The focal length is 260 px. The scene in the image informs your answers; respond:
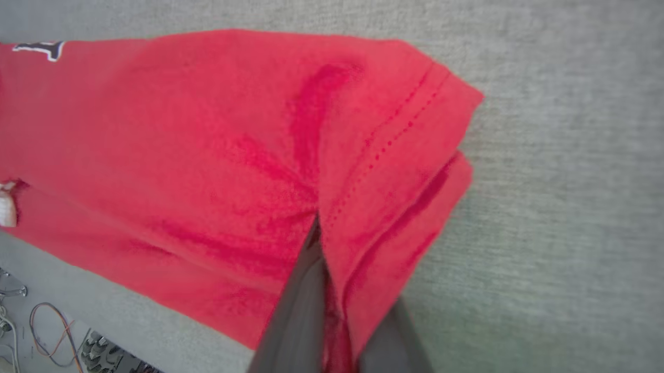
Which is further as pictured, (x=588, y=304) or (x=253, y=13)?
(x=253, y=13)

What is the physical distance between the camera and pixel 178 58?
115mm

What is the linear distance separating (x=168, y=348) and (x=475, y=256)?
0.570 feet

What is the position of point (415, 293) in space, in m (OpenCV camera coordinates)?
(0.030, 0.038, 0.092)

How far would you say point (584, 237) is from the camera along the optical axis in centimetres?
7.3

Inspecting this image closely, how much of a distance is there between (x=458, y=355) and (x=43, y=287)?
311mm

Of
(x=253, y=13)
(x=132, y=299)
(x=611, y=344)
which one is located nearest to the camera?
(x=611, y=344)

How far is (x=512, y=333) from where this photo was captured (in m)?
0.082

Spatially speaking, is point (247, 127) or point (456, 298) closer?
point (456, 298)

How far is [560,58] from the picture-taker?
2.86 inches

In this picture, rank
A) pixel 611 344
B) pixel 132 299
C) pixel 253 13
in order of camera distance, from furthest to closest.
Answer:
pixel 132 299 > pixel 253 13 > pixel 611 344

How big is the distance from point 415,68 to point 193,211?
109 millimetres

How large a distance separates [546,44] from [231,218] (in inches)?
4.96

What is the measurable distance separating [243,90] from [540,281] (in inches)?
4.91

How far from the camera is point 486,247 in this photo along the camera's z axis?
0.271ft

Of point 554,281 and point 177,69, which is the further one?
point 177,69

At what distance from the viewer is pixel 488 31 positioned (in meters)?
0.078

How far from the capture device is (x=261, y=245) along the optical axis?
10.8 cm

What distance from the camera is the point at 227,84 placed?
0.356 feet

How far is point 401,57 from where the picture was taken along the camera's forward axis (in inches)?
3.28

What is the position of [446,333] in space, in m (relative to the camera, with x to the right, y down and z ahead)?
(0.040, 0.051, 0.090)

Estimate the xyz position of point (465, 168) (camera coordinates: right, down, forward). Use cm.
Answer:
(4.1, -0.5, 8.0)

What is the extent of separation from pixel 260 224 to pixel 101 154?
0.353 feet
